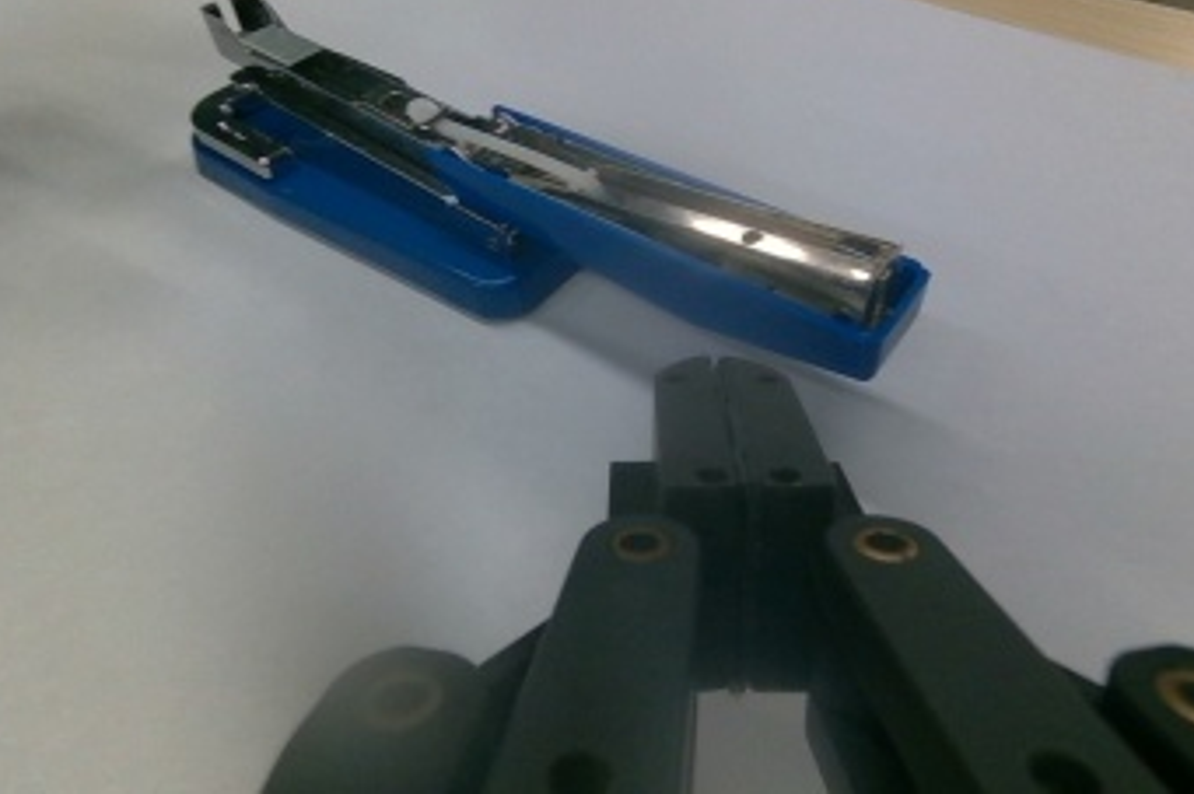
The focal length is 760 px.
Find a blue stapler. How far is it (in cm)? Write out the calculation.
Location: (481, 204)
Opposite edges: (499, 316), (570, 134)
Apparent size = √((570 - 499)² + (316 - 134)²) = 195 px
Actual size ≈ 4.6 cm
Depth = focal length × actual size / apparent size = 760 × 4.6 / 195 = 17.9 cm
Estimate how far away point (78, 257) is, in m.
0.20
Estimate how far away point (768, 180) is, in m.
0.22
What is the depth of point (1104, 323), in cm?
17.8
